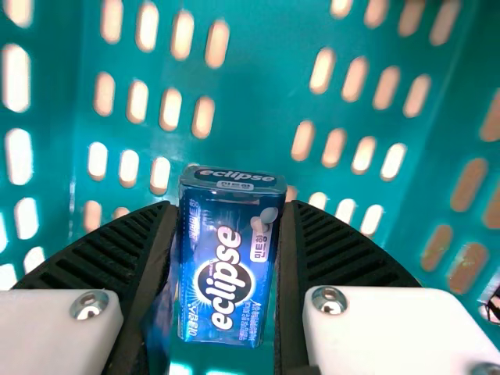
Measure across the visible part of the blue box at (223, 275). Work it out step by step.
Physical size ≈ 7.4 cm
Endpoints: (216, 342), (234, 171)
Apparent size = sqrt((234 - 216)^2 + (342 - 171)^2) = 172 px
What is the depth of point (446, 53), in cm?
15.6
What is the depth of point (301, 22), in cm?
15.3
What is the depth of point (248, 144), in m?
0.170
